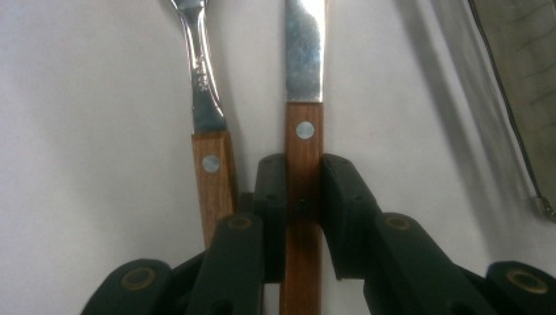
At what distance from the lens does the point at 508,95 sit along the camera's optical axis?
10.3 centimetres

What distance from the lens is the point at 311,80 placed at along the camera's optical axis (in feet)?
0.296

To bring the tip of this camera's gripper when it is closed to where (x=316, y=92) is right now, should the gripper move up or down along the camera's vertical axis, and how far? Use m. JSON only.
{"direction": "up", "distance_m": 0.027}

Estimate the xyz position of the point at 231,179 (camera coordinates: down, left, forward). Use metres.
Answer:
(0.008, 0.017, 0.103)

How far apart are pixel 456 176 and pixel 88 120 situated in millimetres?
143

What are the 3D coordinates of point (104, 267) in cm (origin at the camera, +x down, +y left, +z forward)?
(4.4, 7.0, 11.4)

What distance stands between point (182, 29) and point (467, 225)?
0.133 meters

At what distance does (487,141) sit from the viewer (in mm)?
109

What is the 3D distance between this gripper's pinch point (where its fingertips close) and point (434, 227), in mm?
58

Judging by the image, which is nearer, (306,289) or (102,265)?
(306,289)

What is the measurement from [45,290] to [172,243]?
56mm

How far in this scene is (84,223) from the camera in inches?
4.39

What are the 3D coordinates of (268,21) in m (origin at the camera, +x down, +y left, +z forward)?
(-0.049, 0.003, 0.103)

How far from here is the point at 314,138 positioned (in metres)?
0.085

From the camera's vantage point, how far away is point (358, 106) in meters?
0.107

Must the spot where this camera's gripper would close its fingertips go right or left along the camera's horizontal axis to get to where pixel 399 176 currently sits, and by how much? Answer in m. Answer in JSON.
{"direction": "right", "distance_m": 0.038}

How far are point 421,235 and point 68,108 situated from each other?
123 mm

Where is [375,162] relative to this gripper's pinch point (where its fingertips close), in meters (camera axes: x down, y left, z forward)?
(-0.005, -0.029, -0.003)

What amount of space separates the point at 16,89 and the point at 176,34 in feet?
0.207

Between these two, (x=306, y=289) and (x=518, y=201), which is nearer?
(x=306, y=289)

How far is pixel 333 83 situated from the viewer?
0.106m

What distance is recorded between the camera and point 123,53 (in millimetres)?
104

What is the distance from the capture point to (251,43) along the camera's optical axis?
10.4 centimetres

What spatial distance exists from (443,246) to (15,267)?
0.565 feet
